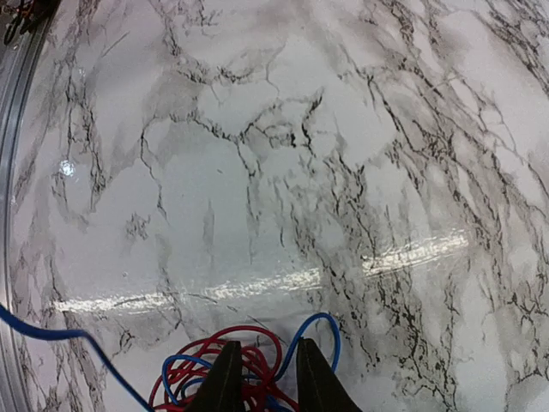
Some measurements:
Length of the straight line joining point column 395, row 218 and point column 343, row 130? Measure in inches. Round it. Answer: 2
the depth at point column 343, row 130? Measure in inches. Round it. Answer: 5
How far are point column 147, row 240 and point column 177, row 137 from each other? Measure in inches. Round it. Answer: 2
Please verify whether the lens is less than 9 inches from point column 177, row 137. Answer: yes
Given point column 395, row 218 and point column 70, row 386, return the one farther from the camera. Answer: point column 70, row 386
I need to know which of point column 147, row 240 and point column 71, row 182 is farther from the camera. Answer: point column 71, row 182
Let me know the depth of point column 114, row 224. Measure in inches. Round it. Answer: 6
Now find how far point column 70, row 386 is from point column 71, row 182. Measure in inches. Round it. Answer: 5
